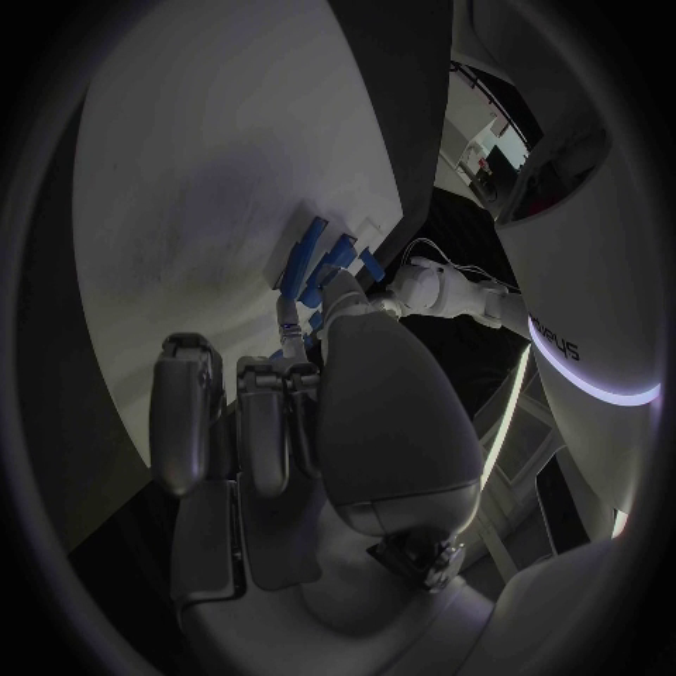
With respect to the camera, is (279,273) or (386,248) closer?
(279,273)

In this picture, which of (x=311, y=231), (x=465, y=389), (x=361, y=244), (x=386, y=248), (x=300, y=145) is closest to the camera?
(x=300, y=145)

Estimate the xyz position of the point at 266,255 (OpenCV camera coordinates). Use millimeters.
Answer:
(-45, -44, 120)

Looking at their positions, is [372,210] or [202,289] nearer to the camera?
[202,289]

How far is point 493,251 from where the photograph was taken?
1034mm

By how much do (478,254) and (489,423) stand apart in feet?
6.784

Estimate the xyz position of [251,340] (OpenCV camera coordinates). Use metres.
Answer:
(-0.085, 0.002, 0.185)

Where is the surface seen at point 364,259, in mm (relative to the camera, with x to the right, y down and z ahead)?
(44, -89, 261)

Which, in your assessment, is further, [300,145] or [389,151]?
[389,151]

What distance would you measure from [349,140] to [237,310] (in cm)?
12.5

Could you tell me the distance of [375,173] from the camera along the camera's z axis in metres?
0.141

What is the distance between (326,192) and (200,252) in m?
0.086

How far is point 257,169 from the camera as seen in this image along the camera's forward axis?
2.68 inches

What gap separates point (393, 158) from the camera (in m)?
0.141

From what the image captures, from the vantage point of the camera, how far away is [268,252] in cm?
11.9

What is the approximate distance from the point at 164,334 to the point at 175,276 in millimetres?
34

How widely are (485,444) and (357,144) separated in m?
3.109

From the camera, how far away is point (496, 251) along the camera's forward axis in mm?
1028

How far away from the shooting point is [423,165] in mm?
202

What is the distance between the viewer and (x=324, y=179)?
10.6 centimetres

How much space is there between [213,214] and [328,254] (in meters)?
0.097

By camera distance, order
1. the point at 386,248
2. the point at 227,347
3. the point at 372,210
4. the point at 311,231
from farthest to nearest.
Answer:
the point at 386,248, the point at 372,210, the point at 227,347, the point at 311,231

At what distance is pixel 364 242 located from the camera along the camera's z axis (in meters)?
0.240
